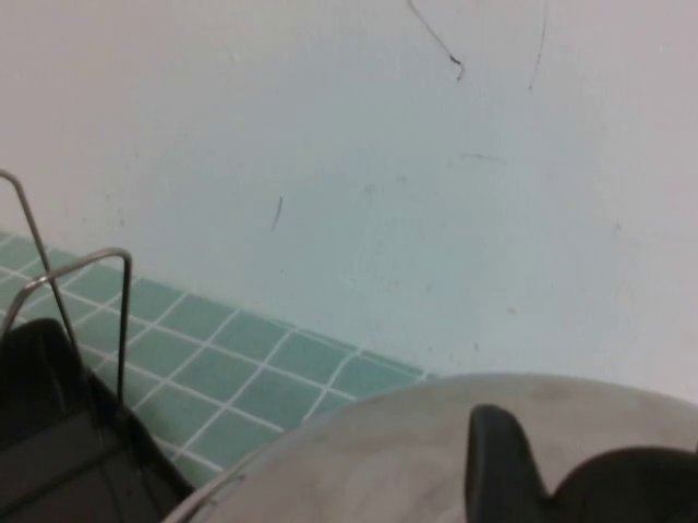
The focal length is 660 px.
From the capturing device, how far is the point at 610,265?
375mm

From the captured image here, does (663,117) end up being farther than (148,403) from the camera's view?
No

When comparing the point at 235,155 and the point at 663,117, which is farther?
the point at 235,155

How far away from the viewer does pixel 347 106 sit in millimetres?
388

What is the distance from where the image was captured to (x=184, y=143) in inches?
18.02

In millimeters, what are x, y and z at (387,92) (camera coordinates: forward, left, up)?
(371, -23, 103)

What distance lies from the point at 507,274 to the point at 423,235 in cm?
5.6

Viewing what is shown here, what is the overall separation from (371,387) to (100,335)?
0.189 meters

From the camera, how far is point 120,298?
493 mm

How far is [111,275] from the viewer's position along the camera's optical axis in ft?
1.703

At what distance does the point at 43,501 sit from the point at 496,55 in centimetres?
31.6

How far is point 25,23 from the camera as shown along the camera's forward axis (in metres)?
0.465

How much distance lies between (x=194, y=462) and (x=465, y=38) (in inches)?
10.62

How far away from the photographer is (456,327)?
441 mm

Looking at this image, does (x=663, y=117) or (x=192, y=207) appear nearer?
(x=663, y=117)

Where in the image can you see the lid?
[414, 457]

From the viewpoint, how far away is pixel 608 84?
1.044 ft

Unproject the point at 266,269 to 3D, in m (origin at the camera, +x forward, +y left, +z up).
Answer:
(0.481, 0.059, 0.004)

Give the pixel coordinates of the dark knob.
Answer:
(627,490)
